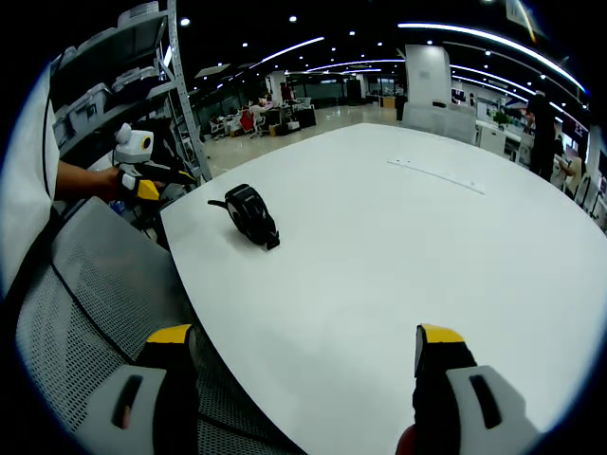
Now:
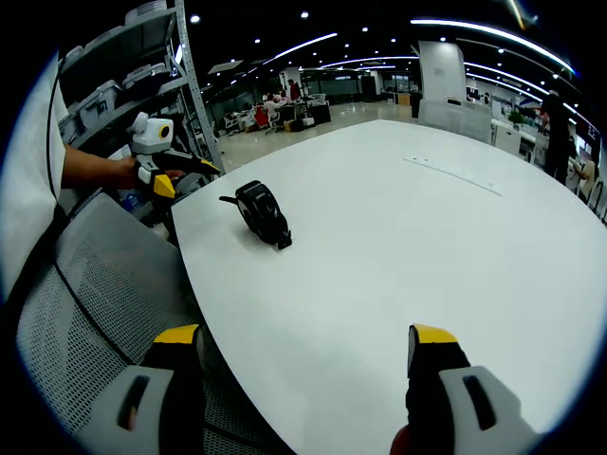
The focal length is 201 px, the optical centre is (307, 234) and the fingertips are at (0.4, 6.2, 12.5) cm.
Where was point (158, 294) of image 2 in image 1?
[152, 295]
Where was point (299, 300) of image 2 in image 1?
[288, 298]
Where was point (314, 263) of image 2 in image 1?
[302, 262]
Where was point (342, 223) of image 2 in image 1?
[328, 224]
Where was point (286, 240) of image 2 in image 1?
[274, 241]
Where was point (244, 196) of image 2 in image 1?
[233, 199]
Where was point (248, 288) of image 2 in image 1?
[240, 287]
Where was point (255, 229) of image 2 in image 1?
[244, 231]
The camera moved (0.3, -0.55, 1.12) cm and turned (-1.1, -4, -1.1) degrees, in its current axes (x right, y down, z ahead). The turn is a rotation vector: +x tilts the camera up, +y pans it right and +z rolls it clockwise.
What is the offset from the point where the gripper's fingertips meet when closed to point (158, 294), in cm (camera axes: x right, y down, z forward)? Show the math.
Same point in image 1: (152, 295)
Lens distortion: too large to triangulate
Estimated depth ≈ 20.4 cm
Right of the camera ≈ -19.7 cm
Down from the camera ≈ 7.9 cm
From the fingertips = (right, down, depth) − fingertips = (-19.7, 7.9, 20.4) − (0.4, 6.2, 12.5) = (-20.1, 1.7, 7.9) cm
If I closed now, would that point be between the fingertips? no
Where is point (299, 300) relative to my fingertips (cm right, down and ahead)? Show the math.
Same point in image 1: (288, 298)
Lens distortion: small
Corrected for the turn = (288, 298) rotated by (1.1, 4, 1.1) degrees = (301, 293)
Parallax in y = 293 − 300 = -7 px, too small to triangulate
Estimated depth ≈ 22.3 cm
Right of the camera ≈ -0.9 cm
Down from the camera ≈ 7.7 cm
From the fingertips = (right, down, depth) − fingertips = (-0.9, 7.7, 22.3) − (0.4, 6.2, 12.5) = (-1.3, 1.5, 9.8) cm
If I closed now, would that point be between the fingertips? no
